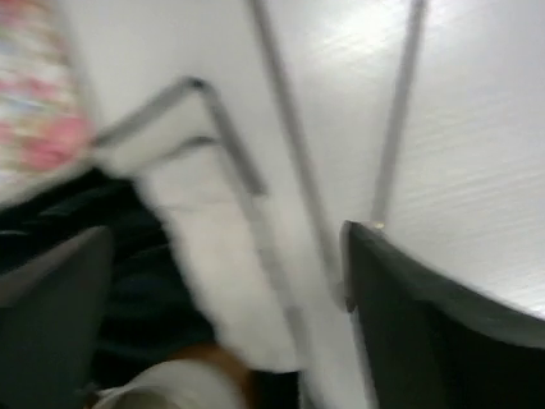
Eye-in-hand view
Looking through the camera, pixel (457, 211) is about 28.7 centimetres away.
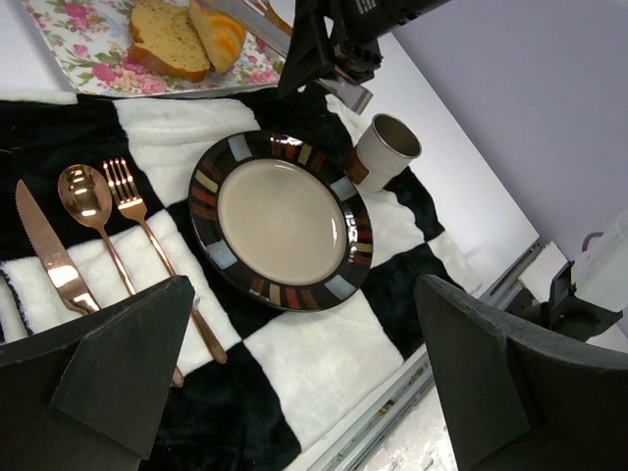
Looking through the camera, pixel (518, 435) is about 7.4 centimetres away.
